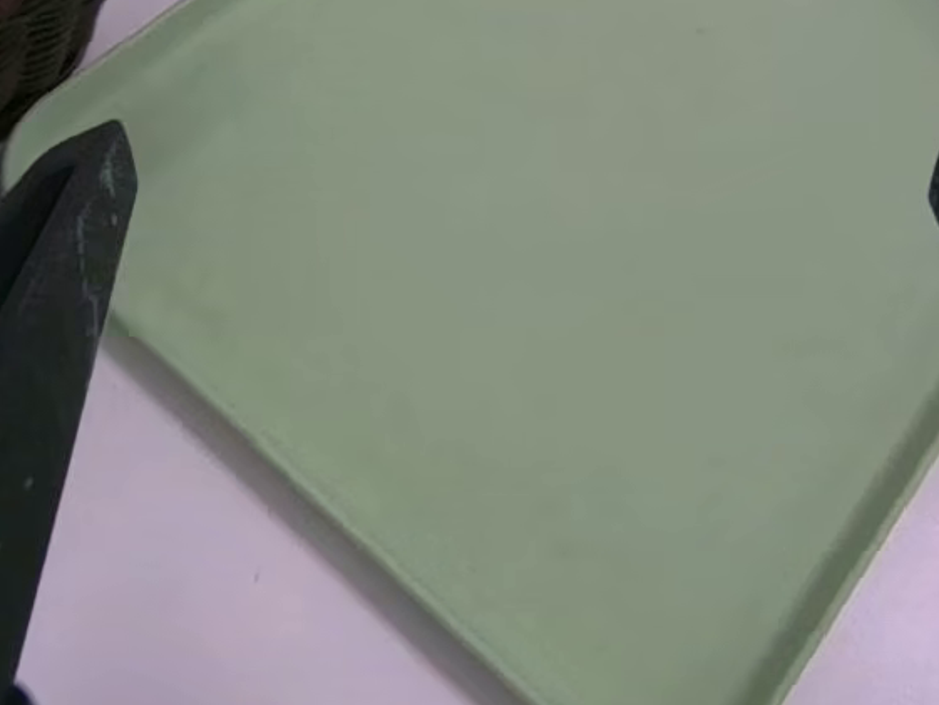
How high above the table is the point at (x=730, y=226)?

0 millimeters.

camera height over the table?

294 millimeters.

